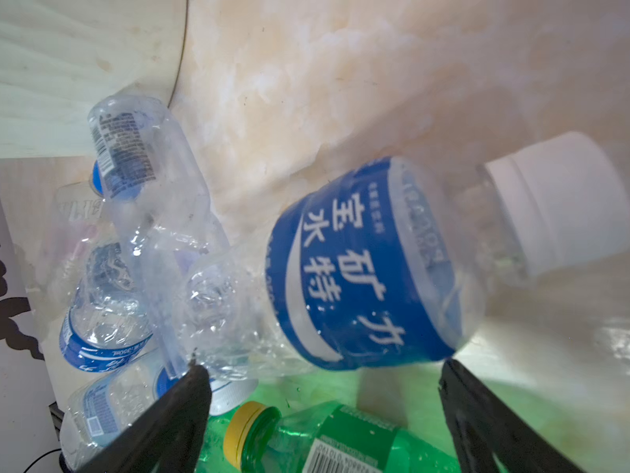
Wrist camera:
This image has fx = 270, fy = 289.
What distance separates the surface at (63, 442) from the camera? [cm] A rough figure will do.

31 centimetres

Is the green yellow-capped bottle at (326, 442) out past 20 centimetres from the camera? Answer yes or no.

No

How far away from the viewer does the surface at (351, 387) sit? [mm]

157 millimetres

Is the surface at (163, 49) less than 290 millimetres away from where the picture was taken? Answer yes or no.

Yes

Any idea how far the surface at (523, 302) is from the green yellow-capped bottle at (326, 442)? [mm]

99 millimetres

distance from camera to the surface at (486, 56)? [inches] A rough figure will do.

4 inches

